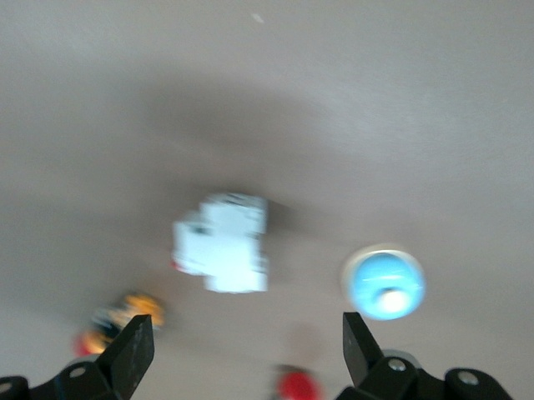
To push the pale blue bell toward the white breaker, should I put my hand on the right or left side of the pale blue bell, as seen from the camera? right
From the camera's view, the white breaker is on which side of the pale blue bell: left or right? left
